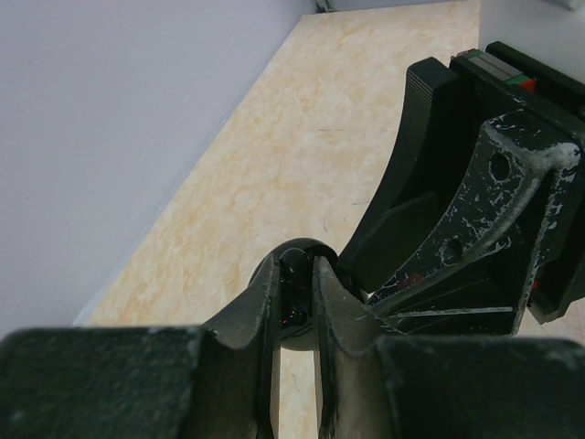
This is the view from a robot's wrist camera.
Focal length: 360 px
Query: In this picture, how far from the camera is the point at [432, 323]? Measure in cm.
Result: 14.9
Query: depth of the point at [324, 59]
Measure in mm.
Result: 649
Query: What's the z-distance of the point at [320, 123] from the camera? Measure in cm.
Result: 57.2
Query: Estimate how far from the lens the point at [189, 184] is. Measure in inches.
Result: 26.4
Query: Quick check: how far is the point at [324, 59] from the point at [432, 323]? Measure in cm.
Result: 60.2
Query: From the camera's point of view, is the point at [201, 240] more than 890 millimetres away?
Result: no
